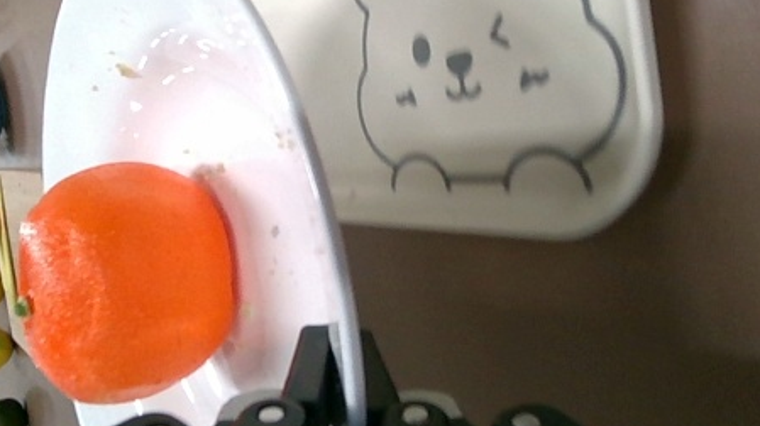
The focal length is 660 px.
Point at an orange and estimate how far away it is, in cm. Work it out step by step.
Position in the image: (124, 257)
Opposite edges: (115, 163), (136, 398)
Size in pixels = √((136 - 115)² + (398 - 163)²) = 236 px
Physical size ≈ 7.2 cm
Distance from the camera = focal length · physical size / size in pixels = 660 · 7.2 / 236 = 20.1 cm
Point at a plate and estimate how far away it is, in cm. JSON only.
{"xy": [166, 71], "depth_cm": 22.9}
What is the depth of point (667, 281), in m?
0.17
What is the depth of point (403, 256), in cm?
25.6
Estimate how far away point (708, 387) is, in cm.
16.8
